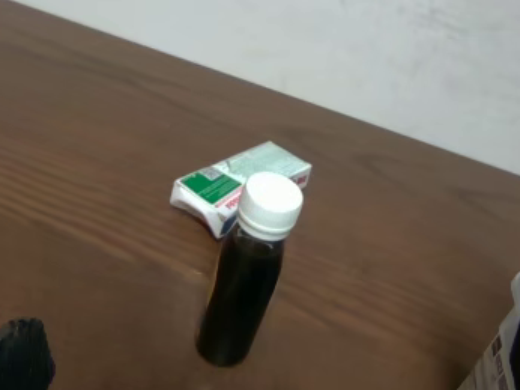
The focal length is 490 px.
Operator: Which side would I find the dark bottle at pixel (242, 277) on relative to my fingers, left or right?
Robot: Left
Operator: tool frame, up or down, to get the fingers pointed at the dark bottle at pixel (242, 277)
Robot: Down
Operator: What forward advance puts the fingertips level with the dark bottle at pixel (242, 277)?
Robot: ~12 cm
